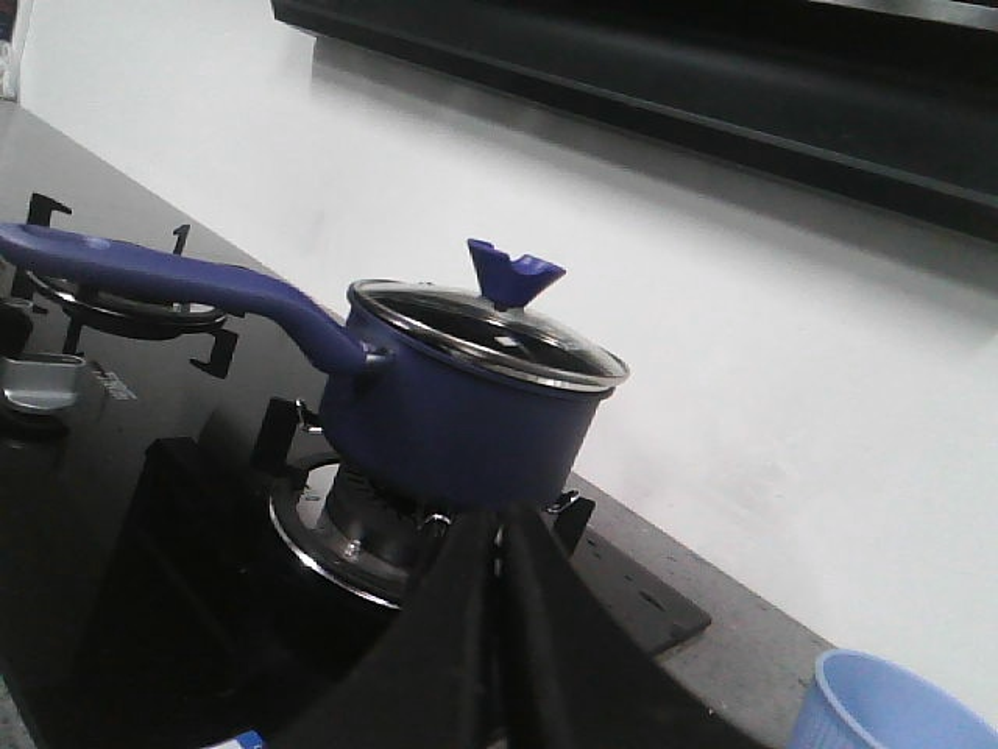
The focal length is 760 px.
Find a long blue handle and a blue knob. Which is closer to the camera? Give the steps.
Long blue handle: pixel (156, 278), depth ≈ 28.9 cm
Blue knob: pixel (515, 278), depth ≈ 45.0 cm
Depths: 28.9 < 45.0
Closer to the camera: long blue handle
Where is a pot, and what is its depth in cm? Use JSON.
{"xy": [460, 422], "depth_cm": 39.2}
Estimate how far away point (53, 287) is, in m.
0.657
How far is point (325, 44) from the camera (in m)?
0.979
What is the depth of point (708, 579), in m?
0.599
